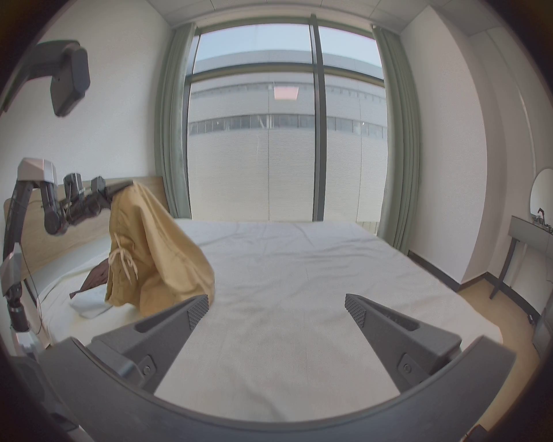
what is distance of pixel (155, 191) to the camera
121.6 cm
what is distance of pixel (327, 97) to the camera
119.4 cm
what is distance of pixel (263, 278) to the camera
57.8 cm
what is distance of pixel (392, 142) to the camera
112.7 cm
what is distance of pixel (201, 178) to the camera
148.6 cm
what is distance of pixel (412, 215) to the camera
123.3 cm
